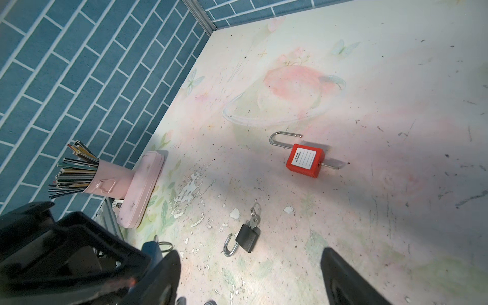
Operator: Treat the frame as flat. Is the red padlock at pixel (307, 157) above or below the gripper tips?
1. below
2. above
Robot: 2
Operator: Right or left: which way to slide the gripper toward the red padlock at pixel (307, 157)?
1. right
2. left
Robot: 1
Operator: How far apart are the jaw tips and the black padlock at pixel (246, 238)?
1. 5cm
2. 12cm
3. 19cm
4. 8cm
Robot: 3
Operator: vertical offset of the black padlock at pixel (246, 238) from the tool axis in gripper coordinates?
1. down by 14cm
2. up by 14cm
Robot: 1
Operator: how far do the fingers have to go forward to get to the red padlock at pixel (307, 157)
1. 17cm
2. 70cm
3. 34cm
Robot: 1
